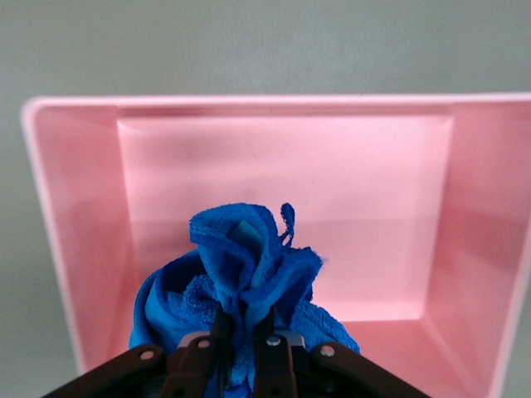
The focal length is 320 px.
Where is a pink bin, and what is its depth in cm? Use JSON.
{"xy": [408, 188], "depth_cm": 29.6}
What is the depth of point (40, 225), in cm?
30.6
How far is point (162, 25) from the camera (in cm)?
25.5
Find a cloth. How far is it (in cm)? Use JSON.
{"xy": [244, 269], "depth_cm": 14.8}
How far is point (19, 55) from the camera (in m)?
0.260
